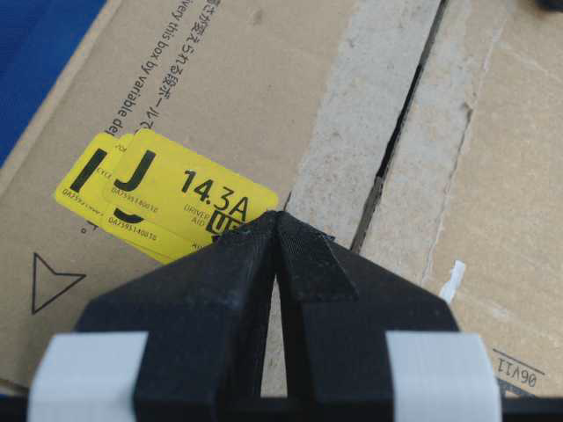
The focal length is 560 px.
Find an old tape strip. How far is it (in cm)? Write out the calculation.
Pixel: (365, 124)
Opposite edges: (324, 99), (395, 124)
Span in pixels = √((395 − 324)² + (124 − 99)²) = 75 px
Actual span ≈ 2.9 cm
Depth = focal length × actual span ÷ span in pixels = 560 × 2.9 ÷ 75 = 21.7 cm
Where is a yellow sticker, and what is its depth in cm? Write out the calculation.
Pixel: (168, 198)
Opposite edges: (172, 232), (209, 159)
Span in pixels = √((209 − 172)² + (232 − 159)²) = 82 px
Actual span ≈ 2.7 cm
Depth = focal length × actual span ÷ span in pixels = 560 × 2.7 ÷ 82 = 18.4 cm
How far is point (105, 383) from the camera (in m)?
0.063
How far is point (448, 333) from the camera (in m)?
0.071
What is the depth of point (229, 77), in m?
0.195
